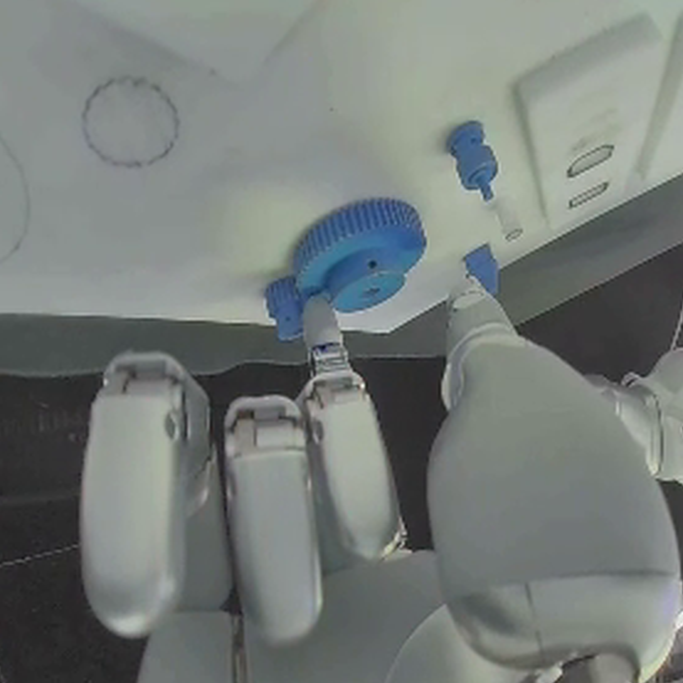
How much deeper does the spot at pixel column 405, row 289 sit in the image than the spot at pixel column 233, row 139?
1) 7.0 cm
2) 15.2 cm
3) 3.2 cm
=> 2
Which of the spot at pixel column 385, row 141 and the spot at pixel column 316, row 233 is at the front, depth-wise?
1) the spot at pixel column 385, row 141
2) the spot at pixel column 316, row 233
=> 1
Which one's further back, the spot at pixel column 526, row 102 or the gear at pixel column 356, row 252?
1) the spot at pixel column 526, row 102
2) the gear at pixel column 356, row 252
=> 2
